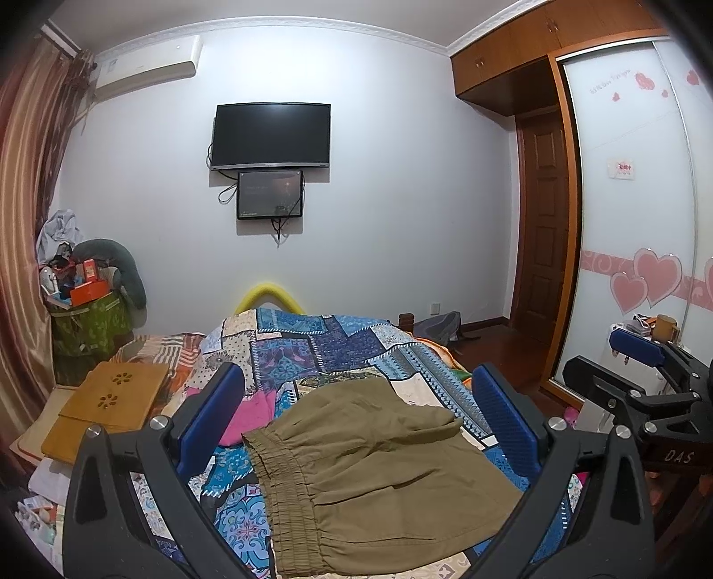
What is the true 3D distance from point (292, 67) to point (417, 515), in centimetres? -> Somewhere around 216.9 cm.
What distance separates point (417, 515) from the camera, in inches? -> Roughly 10.0 in from the viewpoint.
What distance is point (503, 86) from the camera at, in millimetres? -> Point (503, 86) sits about 1423 mm away.
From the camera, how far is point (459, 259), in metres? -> Its depth is about 2.123 m.
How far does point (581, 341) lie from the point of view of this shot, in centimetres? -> About 109.2 cm from the camera.
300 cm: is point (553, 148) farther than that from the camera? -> nope
